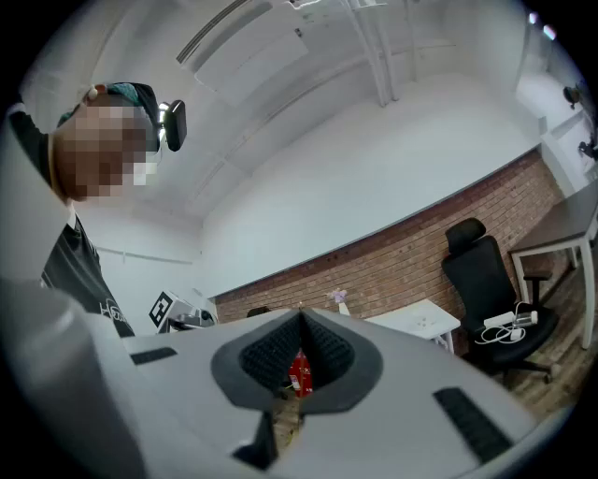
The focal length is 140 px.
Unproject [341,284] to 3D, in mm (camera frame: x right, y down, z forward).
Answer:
(394, 438, 1300)

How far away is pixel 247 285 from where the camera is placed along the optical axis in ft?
6.450

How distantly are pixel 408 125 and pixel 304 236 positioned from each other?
1699mm

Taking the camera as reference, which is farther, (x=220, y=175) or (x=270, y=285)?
(x=220, y=175)

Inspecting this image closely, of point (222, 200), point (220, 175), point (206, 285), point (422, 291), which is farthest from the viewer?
point (222, 200)

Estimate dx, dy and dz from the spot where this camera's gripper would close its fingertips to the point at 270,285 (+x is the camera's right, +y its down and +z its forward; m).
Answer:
(-0.377, 0.539, 1.631)

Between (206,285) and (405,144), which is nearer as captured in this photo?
(405,144)

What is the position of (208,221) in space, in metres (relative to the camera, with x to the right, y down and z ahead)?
(-2.022, -0.401, 2.791)

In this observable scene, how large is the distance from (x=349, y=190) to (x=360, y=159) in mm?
380

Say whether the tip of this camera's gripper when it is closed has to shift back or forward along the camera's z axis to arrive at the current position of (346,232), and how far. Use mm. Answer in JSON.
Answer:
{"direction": "forward", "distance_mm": 1134}

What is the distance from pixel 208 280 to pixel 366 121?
351.7 cm

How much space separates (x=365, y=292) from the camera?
3.839ft

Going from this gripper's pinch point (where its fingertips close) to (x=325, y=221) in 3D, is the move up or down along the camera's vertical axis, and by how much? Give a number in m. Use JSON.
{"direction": "up", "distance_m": 0.231}

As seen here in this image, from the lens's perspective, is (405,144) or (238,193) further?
(238,193)

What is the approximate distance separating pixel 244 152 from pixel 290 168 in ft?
2.770

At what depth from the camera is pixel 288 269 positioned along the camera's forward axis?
5.401 feet

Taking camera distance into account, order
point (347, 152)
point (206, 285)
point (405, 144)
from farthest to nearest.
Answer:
point (206, 285)
point (347, 152)
point (405, 144)

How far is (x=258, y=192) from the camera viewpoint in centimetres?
202.4

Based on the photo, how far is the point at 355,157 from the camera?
1323mm

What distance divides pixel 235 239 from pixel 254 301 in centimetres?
98.4

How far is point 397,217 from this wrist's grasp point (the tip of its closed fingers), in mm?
1249

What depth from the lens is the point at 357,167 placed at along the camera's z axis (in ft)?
4.251

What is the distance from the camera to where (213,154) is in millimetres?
1802

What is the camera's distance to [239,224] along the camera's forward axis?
2.109 metres

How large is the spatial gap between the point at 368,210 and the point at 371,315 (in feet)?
3.068

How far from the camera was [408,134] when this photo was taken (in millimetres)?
1051

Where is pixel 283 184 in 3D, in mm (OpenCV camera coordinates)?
(-223, -717, 1777)
